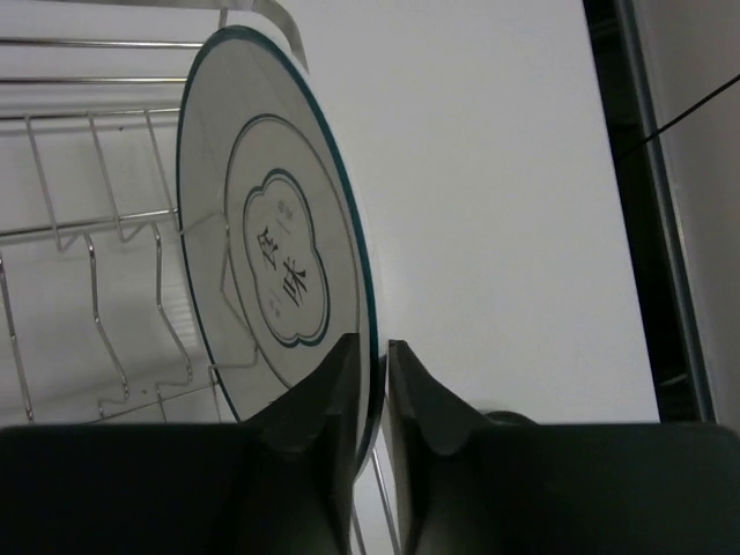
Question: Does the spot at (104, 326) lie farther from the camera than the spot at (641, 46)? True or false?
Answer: false

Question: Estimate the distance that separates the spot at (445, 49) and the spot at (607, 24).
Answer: It comes to 44.3 centimeters.

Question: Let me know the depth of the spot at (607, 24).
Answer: That's 68.7 centimeters.

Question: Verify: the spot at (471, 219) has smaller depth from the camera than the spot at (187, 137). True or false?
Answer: false

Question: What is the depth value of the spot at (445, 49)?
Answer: The spot at (445, 49) sits about 40.8 centimeters away.

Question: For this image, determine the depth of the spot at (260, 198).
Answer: Looks like 19.7 centimeters.

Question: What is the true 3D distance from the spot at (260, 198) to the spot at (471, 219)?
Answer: Somewhere around 24.4 centimeters.

